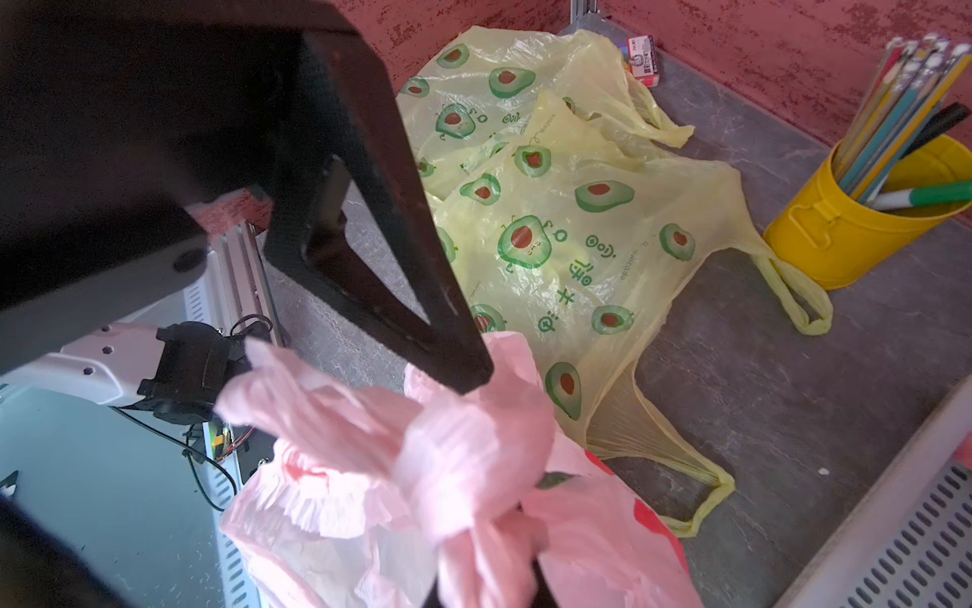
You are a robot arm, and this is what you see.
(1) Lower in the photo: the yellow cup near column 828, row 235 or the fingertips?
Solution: the fingertips
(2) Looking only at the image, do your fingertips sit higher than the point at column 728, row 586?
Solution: yes
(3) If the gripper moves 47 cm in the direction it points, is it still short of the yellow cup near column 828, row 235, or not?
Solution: no
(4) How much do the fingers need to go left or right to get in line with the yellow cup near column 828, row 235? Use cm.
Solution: 30.6 cm to the right
